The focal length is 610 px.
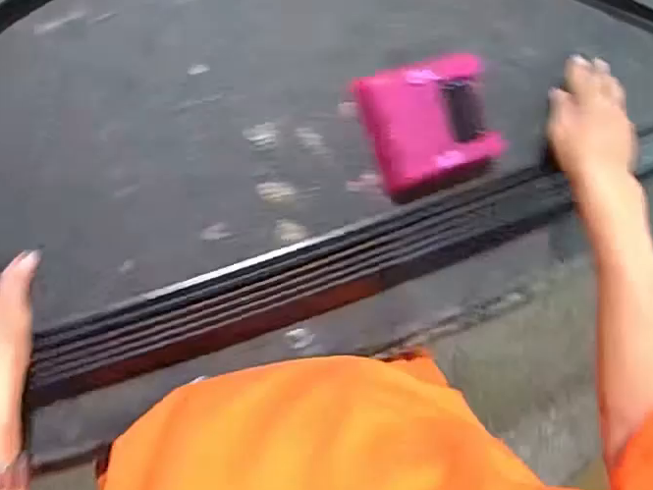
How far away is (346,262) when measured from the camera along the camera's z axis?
513 millimetres

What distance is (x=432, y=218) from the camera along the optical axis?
0.531 meters

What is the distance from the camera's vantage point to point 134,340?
46.9cm

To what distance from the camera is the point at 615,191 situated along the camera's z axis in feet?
1.521

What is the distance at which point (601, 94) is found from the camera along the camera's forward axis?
0.538 m

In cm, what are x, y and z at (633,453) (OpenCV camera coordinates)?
(20.5, 13.7, 34.5)

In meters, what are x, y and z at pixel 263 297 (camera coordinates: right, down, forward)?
(-0.052, 0.043, 0.494)

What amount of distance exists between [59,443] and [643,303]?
48.0cm

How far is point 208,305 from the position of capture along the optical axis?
0.485 meters

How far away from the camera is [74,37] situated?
445mm

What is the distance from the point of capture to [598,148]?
19.09 inches

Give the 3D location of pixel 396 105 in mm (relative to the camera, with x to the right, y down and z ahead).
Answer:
(58, -114, 486)

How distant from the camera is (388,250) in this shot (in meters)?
0.522
